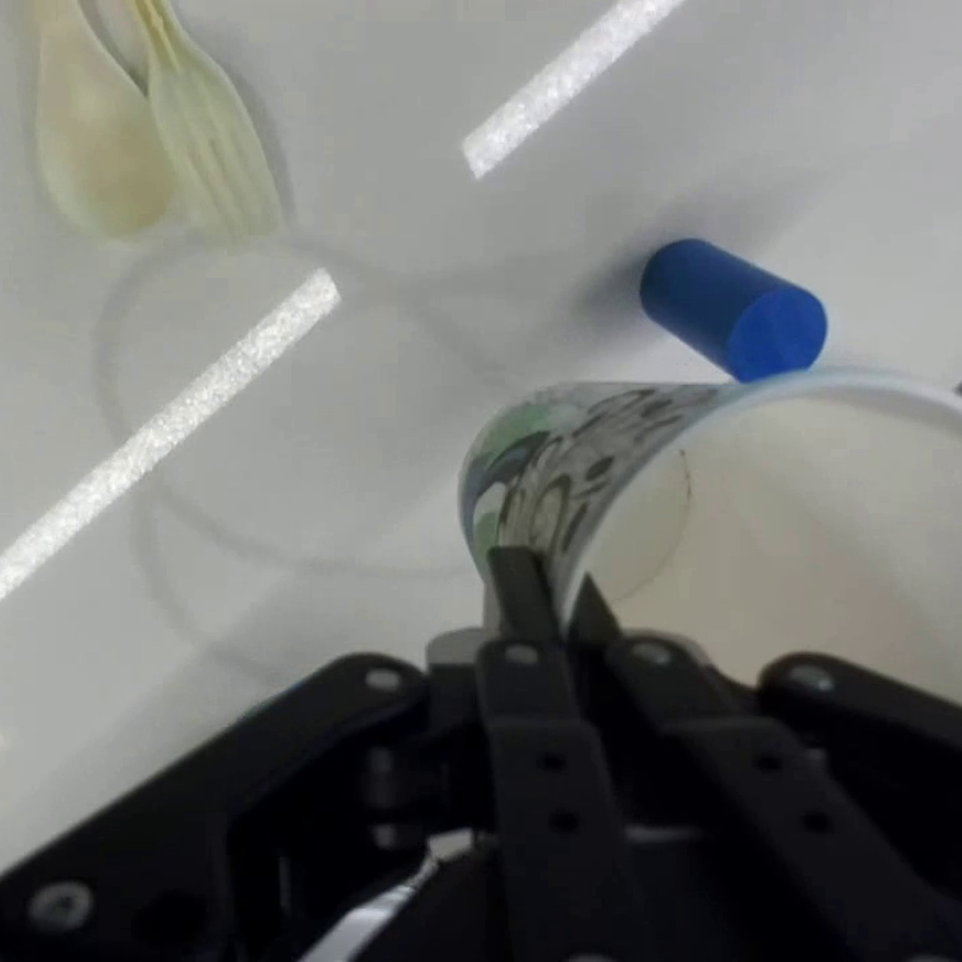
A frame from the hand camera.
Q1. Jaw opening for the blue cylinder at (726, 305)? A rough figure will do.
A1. 3 cm

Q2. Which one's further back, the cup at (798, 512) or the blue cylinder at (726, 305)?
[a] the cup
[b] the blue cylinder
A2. [b] the blue cylinder

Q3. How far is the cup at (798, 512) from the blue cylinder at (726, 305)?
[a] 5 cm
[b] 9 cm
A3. [b] 9 cm

